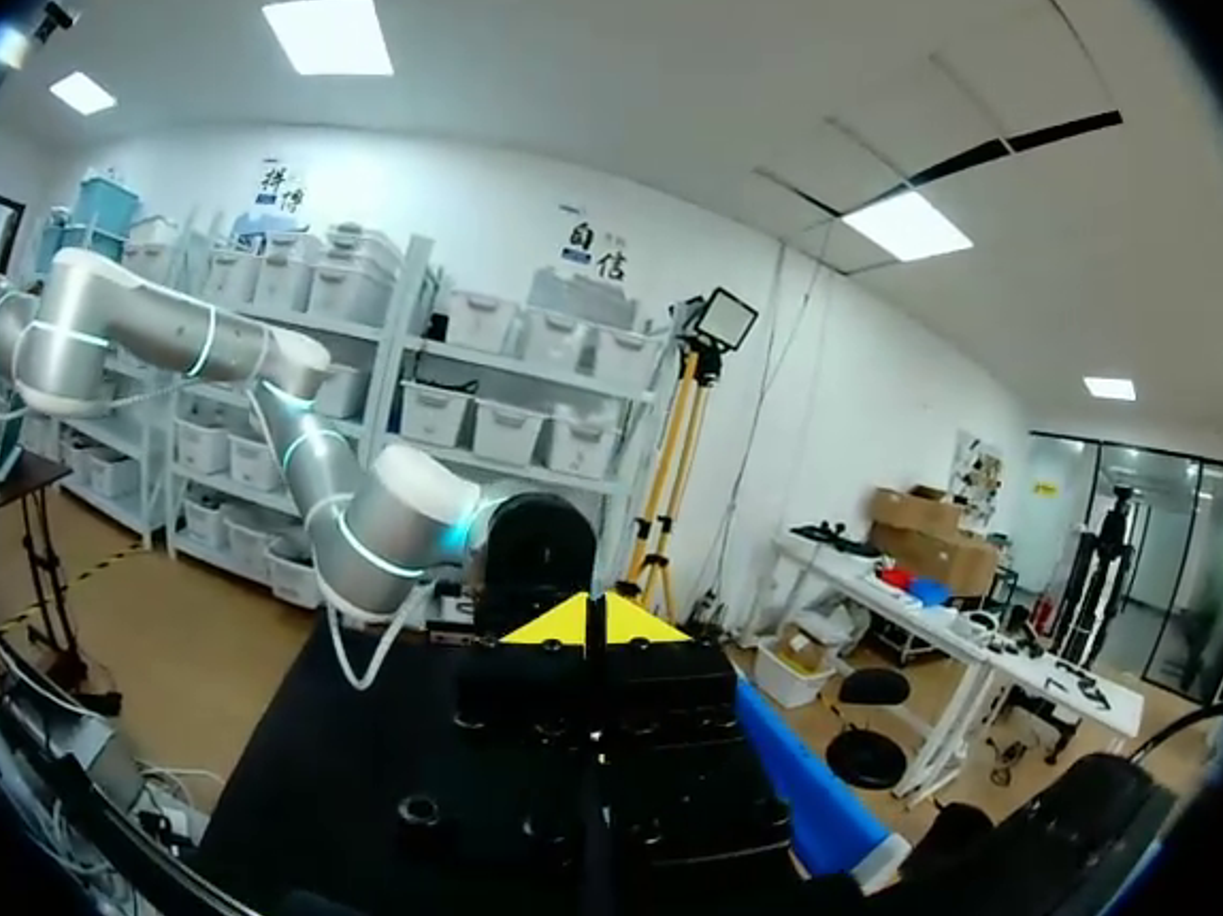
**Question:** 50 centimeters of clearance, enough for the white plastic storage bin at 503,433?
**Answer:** Yep

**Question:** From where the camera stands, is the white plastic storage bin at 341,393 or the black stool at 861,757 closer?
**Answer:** The black stool sits closer.

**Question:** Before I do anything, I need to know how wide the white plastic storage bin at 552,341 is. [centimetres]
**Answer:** 26.3 centimeters or so.

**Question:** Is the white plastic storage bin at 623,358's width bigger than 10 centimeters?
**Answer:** Yep

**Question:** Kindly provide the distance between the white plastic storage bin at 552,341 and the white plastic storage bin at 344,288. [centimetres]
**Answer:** Somewhere around 95.6 centimeters.

